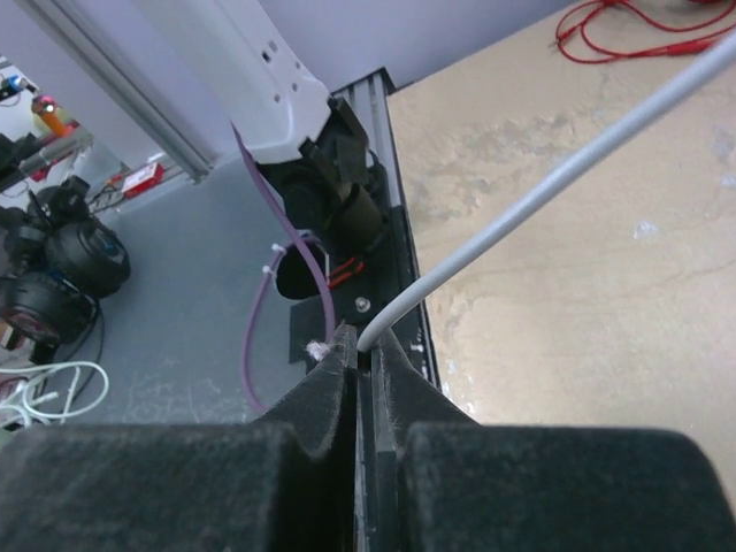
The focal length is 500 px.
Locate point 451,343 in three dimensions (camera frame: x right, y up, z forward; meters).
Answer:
(0.067, -0.054, 0.401)

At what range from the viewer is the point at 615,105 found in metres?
0.459

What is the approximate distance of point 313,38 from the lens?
644 mm

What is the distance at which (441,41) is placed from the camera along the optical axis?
653 millimetres

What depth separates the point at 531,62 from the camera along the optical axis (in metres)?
0.550

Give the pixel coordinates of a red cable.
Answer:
(685, 47)

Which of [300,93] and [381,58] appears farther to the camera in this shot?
[381,58]

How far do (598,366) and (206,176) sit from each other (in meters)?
0.602

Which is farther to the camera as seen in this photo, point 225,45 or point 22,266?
point 22,266

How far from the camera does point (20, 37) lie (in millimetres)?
768

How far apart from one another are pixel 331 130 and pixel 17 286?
47.0 centimetres

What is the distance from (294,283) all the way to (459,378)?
21.1 centimetres

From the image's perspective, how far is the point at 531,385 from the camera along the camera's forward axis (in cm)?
35.0

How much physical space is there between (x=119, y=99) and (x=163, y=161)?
8.13 inches

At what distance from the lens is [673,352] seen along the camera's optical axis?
0.318 m

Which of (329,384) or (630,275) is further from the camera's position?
(630,275)

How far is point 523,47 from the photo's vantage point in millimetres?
571

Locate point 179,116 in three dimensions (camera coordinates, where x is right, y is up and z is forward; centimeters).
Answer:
(-26.3, 22.3, 70.1)
